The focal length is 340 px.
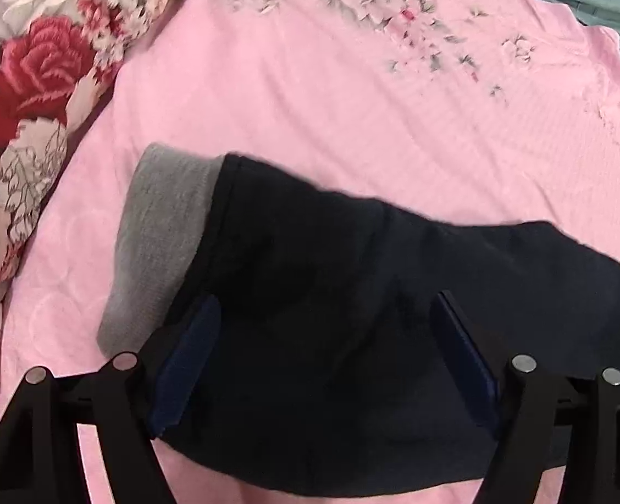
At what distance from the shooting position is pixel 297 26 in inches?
9.26

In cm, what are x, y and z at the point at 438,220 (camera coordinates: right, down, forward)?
(8.6, -2.0, 21.4)

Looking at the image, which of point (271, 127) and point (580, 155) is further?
point (580, 155)

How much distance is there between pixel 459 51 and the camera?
0.891ft

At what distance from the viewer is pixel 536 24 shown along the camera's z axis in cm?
32.8

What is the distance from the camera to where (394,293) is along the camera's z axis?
159mm

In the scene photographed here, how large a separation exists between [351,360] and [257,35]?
9.42 inches

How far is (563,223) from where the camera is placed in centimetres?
24.1

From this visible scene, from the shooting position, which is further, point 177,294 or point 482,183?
point 482,183

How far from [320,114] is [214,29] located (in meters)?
0.116

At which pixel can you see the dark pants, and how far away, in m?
[350, 296], 0.152 m

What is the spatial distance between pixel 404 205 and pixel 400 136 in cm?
5.5

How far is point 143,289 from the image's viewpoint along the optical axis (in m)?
0.122

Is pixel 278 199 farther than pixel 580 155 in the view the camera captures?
No

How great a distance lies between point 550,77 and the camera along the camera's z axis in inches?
11.70

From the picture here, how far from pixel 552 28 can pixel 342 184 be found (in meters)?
0.481

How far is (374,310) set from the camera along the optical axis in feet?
0.506

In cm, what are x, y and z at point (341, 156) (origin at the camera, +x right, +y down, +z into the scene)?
(2.0, -6.1, 21.2)
